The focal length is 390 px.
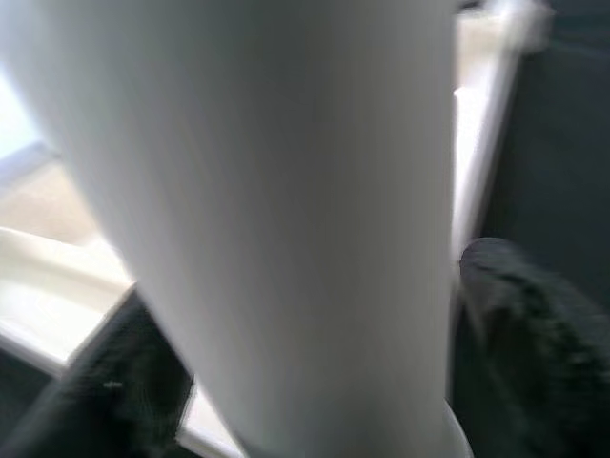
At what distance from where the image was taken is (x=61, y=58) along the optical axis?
45 millimetres

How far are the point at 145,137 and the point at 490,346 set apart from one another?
70mm

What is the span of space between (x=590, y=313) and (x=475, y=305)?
0.87 inches

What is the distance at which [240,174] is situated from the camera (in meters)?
0.05

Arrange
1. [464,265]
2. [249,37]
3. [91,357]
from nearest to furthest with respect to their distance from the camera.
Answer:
[249,37]
[91,357]
[464,265]

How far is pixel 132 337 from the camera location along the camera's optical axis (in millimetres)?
63

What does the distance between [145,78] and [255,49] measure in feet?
0.04

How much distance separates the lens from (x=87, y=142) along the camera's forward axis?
5.1cm

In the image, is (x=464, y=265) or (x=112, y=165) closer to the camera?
(x=112, y=165)

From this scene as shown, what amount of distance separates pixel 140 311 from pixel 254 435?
0.095 ft

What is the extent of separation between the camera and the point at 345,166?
0.05 m

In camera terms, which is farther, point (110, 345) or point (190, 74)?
point (110, 345)

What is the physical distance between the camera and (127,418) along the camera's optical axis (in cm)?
6.1

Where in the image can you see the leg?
(286, 218)

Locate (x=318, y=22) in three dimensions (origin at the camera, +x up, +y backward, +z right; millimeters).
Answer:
(21, -40, 1)

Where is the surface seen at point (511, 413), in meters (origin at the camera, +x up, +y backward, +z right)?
(-0.033, -0.068, 0.036)

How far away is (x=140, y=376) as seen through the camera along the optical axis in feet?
0.20

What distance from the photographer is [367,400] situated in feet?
0.20
